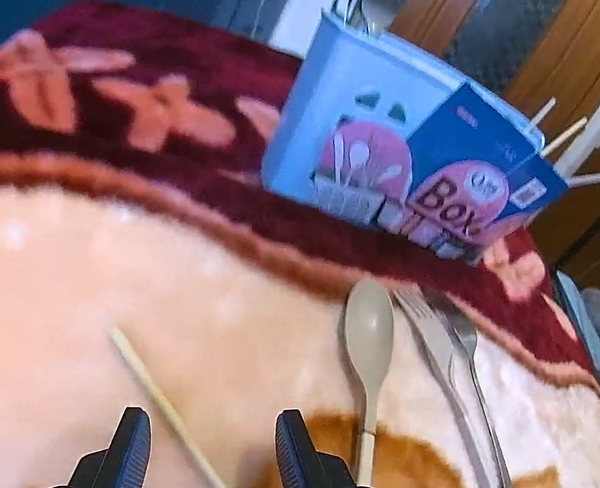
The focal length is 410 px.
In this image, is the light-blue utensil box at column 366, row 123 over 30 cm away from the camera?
nope

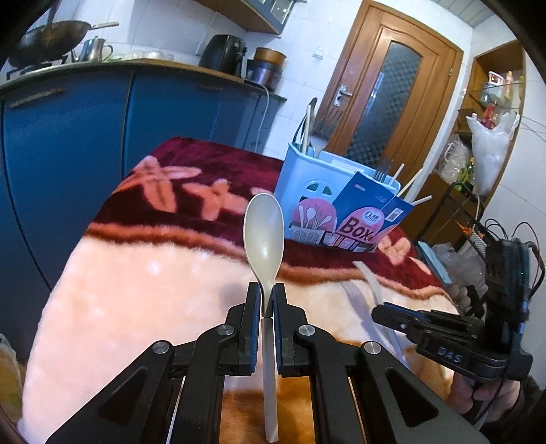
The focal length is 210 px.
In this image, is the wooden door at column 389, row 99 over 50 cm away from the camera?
yep

